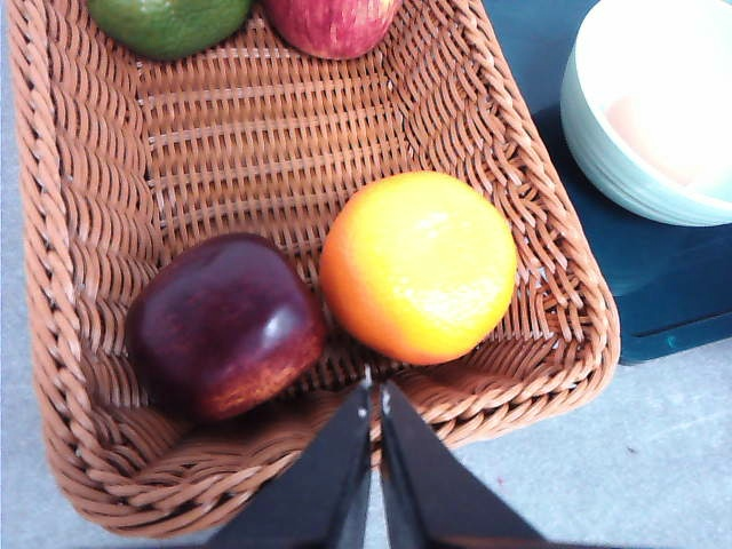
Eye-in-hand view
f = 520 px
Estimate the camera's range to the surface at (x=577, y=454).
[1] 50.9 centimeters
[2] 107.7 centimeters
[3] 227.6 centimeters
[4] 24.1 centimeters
4
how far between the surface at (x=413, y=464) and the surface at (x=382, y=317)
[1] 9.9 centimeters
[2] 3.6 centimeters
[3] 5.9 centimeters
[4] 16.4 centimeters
1
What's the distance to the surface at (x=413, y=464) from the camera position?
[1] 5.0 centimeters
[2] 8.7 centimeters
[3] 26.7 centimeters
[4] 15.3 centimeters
2
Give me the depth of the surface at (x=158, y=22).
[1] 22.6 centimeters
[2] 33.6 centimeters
1
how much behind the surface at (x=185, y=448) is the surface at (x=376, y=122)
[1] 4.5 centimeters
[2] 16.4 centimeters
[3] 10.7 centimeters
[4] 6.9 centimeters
3
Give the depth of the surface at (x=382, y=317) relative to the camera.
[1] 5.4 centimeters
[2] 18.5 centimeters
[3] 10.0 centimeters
2
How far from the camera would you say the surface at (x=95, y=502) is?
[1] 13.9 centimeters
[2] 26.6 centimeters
1
